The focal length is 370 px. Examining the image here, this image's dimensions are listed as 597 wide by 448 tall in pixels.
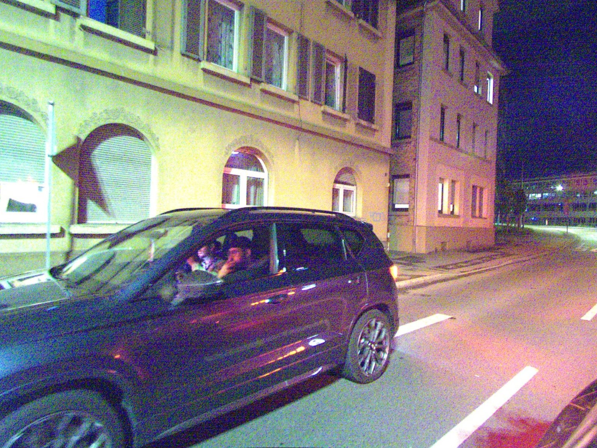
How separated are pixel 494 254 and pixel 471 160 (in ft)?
18.2

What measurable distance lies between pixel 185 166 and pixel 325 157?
4618 millimetres

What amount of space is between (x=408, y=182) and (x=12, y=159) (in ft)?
47.1

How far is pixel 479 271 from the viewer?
1159 centimetres

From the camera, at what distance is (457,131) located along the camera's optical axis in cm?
1766

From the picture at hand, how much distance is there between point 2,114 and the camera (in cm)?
556

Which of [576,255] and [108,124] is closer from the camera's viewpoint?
[108,124]

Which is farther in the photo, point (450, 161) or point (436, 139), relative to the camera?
point (450, 161)

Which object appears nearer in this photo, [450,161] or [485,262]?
[485,262]

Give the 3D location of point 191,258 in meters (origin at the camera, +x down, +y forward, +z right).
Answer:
(0.31, 3.47, -1.01)

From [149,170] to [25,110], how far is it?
7.25 ft

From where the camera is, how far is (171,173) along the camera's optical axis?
7.42m

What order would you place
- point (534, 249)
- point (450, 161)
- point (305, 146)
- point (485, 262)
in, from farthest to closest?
point (534, 249) > point (450, 161) > point (485, 262) > point (305, 146)

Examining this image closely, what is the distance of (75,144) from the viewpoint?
6122 millimetres

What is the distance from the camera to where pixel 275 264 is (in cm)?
433

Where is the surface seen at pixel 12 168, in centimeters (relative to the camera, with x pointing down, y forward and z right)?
(-85, 567, -452)

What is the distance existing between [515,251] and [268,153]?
1391cm

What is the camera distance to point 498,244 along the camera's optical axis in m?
21.0

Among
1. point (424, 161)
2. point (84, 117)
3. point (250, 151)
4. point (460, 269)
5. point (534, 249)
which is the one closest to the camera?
point (84, 117)

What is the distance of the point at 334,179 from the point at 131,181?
6671 mm

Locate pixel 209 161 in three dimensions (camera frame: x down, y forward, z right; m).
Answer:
(-1.33, 8.07, -1.96)

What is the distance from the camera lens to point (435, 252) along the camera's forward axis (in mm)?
15662

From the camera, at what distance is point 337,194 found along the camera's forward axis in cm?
1231
